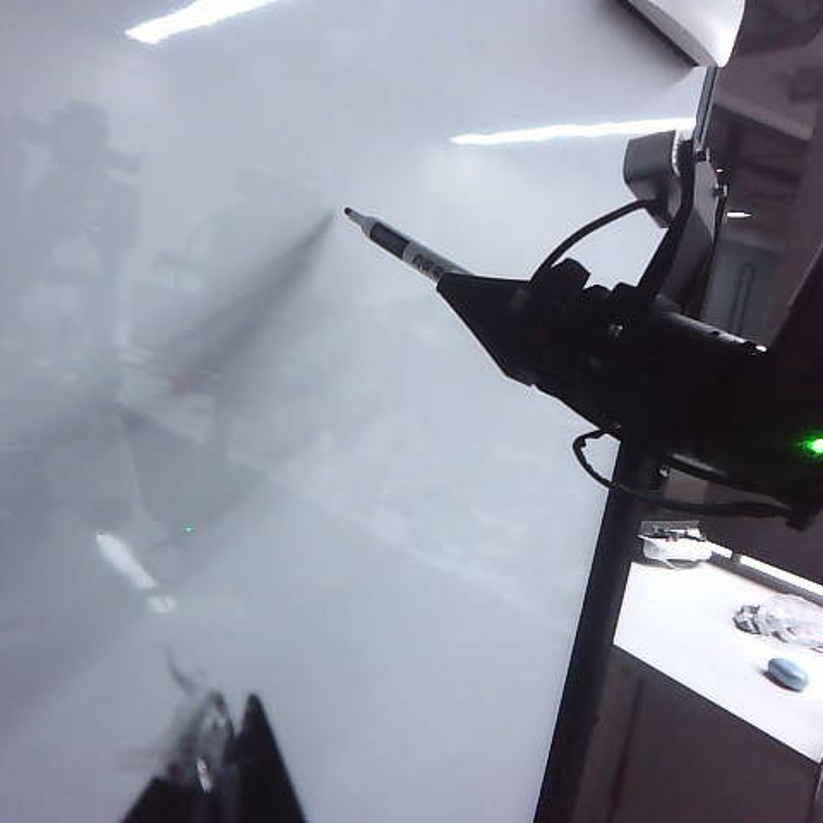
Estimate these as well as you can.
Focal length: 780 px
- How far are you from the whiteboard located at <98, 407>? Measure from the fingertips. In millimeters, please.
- Around 316 millimeters.
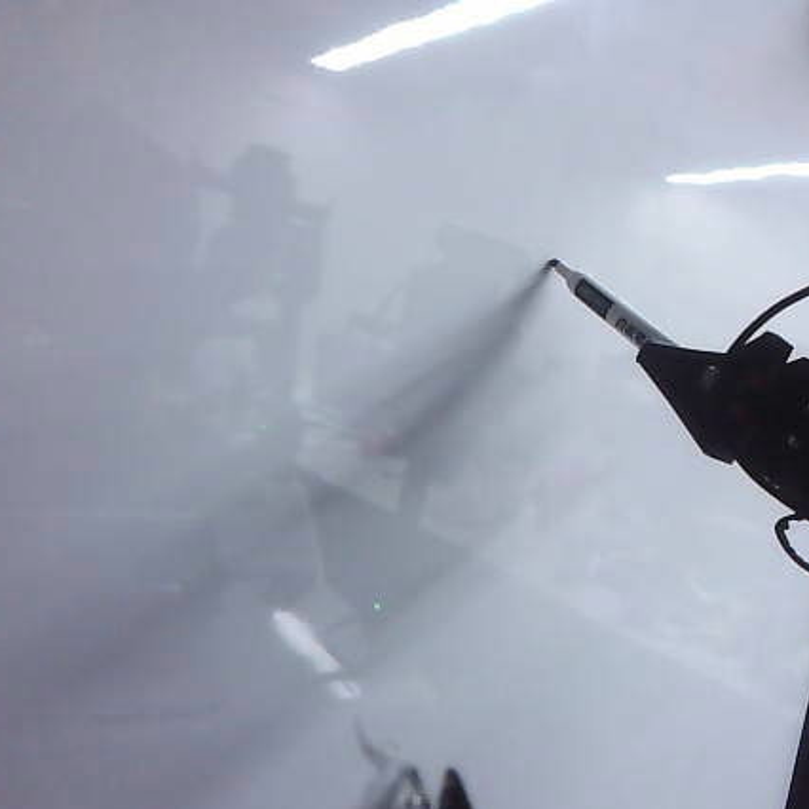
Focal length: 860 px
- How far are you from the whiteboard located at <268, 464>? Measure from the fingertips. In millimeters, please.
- Around 331 millimeters.
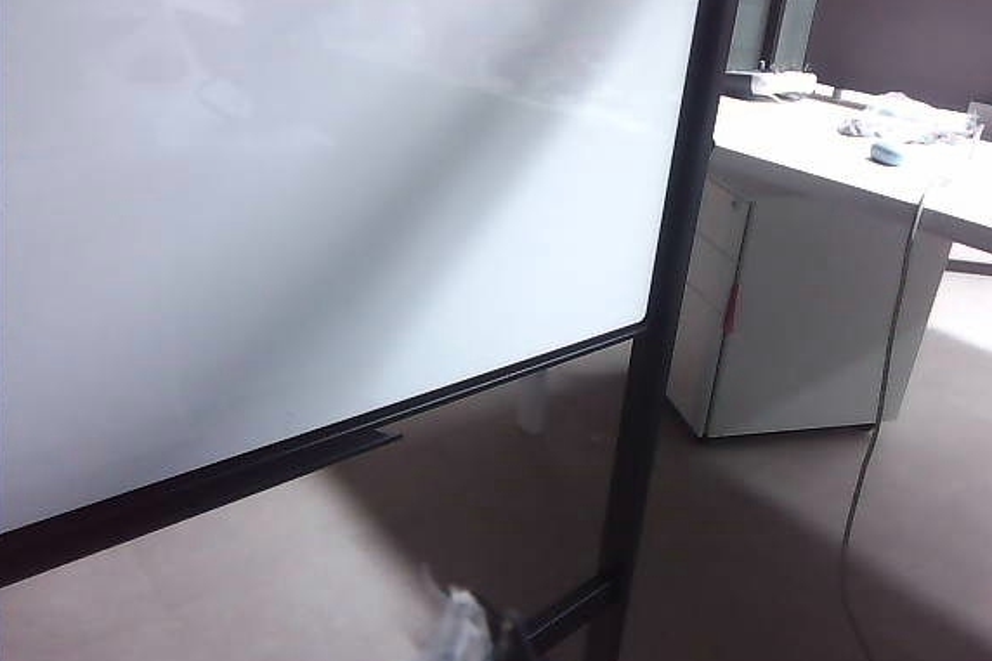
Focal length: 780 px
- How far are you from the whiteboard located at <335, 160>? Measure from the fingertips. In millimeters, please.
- Around 427 millimeters.
